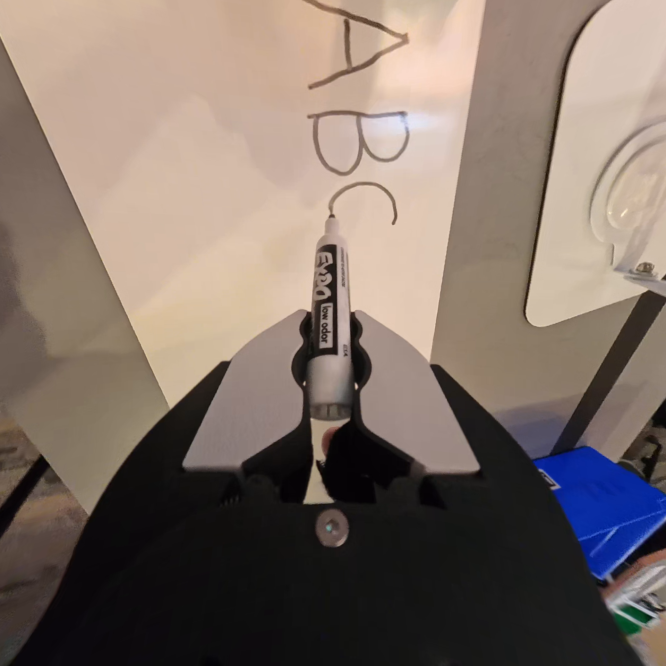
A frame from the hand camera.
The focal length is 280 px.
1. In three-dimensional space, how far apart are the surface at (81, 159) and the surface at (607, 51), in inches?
12.5
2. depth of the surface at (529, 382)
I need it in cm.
32.6
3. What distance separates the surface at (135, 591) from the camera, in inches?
1.6
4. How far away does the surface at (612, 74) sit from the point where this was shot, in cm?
18.5
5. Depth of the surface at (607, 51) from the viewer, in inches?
7.0
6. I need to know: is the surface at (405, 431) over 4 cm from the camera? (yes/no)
Yes
